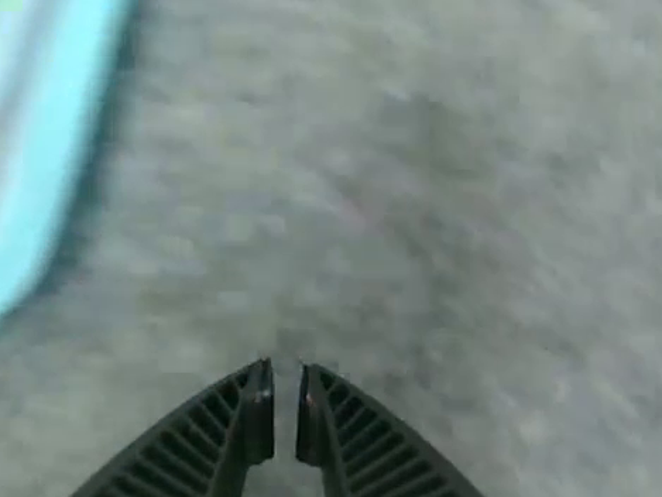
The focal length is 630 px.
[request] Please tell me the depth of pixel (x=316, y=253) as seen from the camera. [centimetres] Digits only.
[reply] 16.1
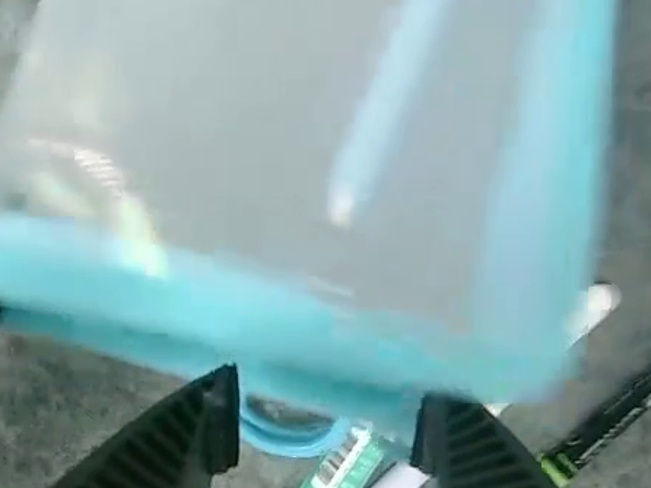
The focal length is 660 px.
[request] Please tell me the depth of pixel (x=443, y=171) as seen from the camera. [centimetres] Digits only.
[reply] 21.5
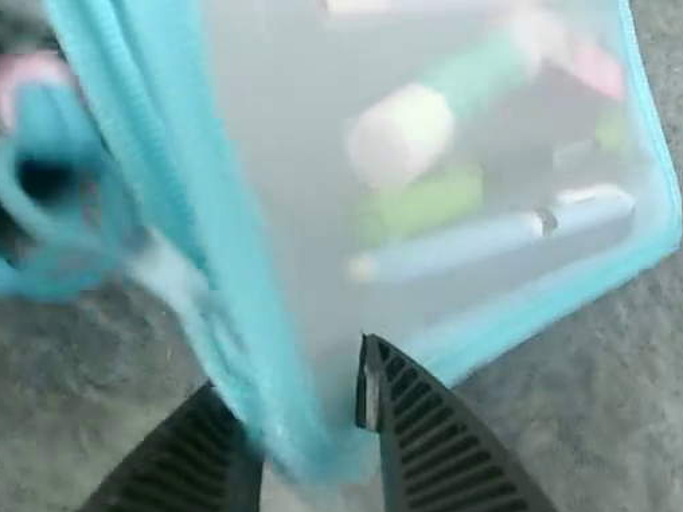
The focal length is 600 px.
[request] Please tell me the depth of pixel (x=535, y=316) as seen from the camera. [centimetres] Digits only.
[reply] 20.4
